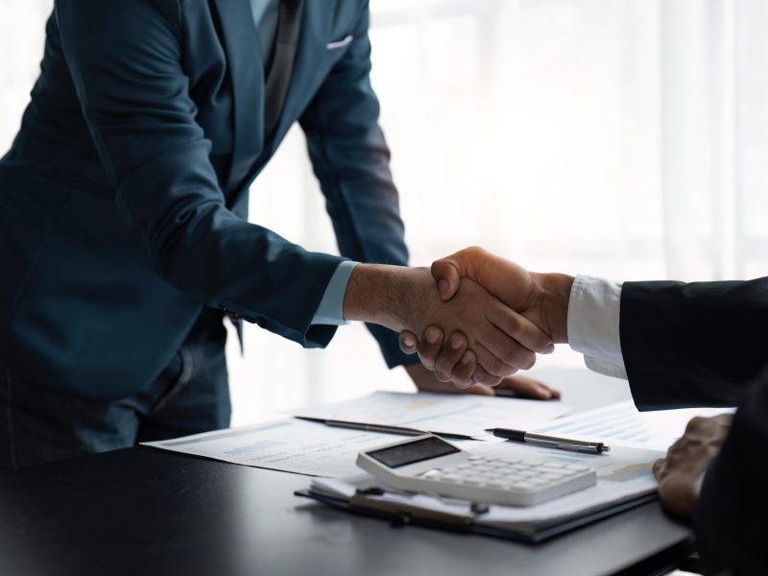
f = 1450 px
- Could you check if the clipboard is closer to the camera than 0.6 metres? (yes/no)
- no
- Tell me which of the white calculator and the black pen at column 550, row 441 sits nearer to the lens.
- the white calculator
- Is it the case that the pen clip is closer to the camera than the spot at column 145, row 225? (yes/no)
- yes
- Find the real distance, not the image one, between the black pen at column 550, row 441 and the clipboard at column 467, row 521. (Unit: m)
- 0.27 metres
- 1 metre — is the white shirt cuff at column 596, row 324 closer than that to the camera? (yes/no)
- no
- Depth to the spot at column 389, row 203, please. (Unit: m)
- 1.87 metres
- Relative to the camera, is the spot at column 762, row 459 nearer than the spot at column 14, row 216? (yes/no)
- yes
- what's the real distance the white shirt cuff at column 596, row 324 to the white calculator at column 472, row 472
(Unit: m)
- 0.35 metres
